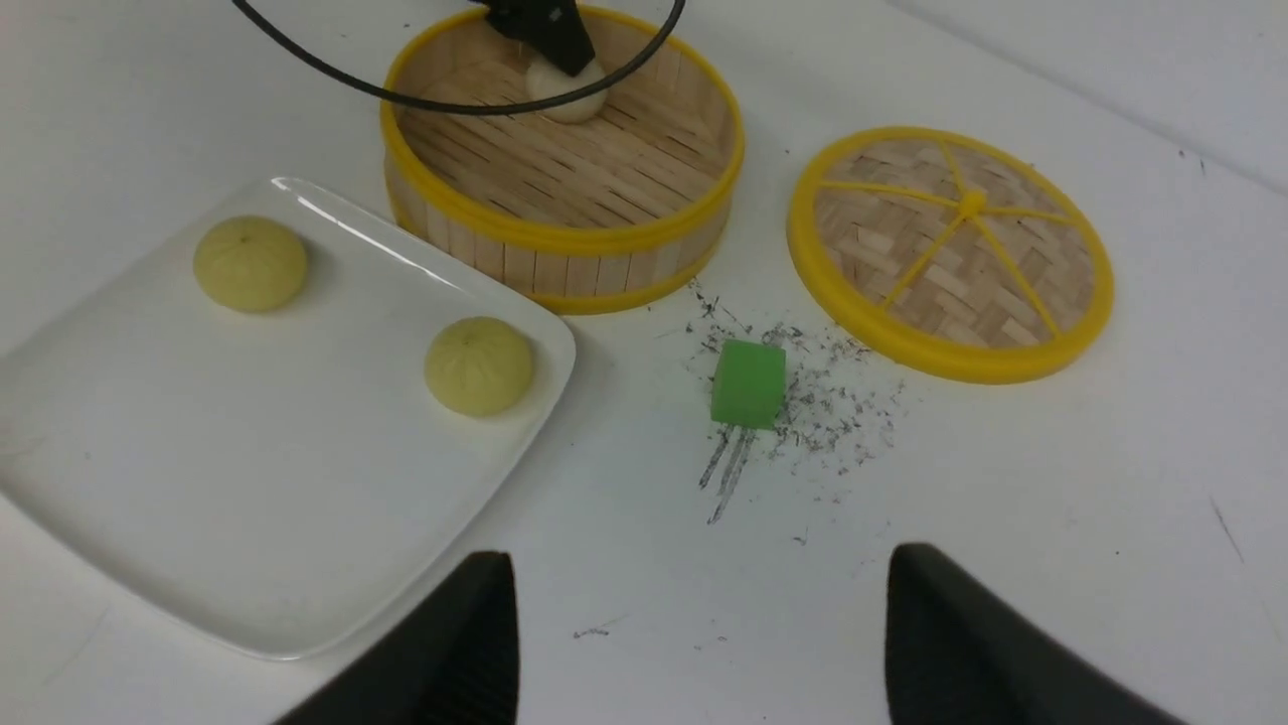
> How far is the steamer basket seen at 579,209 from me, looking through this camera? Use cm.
56.4 centimeters
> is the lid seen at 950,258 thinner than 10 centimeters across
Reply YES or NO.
NO
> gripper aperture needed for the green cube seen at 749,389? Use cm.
3.9 centimeters
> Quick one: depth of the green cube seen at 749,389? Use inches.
19.5 inches
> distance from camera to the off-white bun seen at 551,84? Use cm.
59.1 centimeters
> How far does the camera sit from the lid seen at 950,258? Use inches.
22.7 inches
